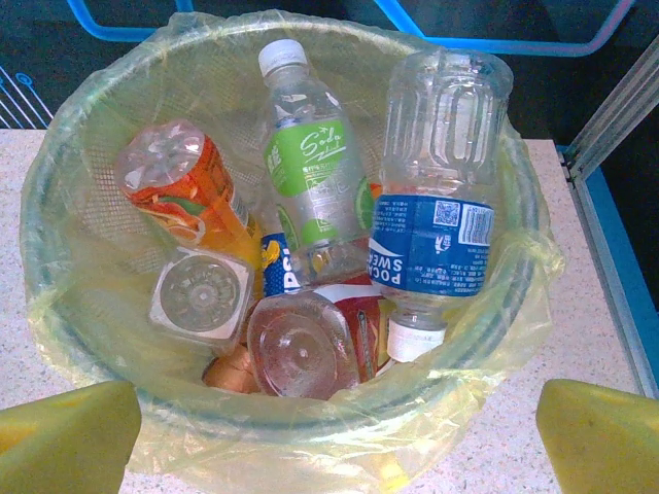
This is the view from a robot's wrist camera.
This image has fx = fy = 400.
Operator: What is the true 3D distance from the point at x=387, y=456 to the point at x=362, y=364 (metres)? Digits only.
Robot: 0.056
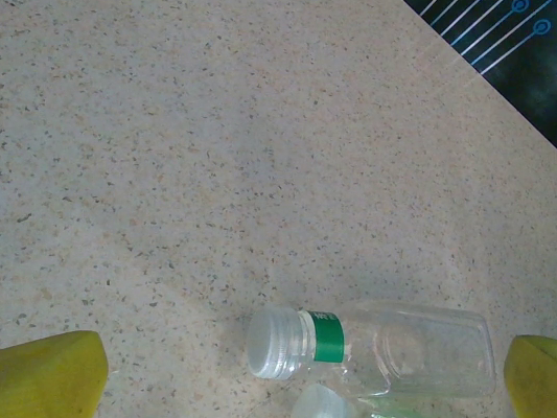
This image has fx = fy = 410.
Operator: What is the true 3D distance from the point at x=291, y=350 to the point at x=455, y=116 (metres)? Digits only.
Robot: 0.353
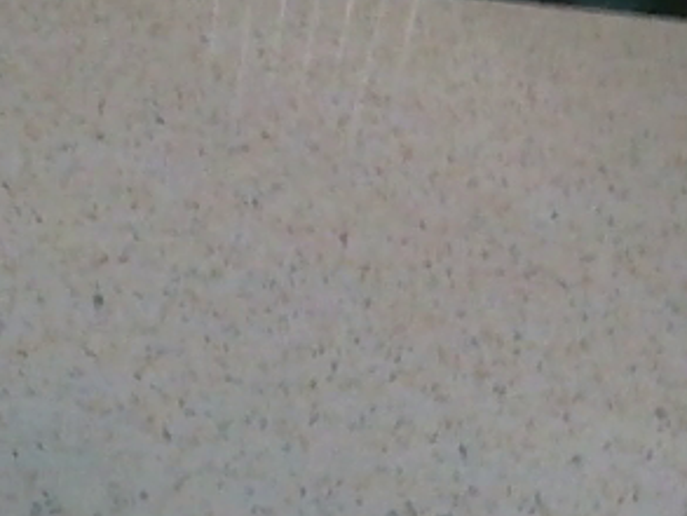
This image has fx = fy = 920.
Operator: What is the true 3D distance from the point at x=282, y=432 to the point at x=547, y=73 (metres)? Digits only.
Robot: 0.262
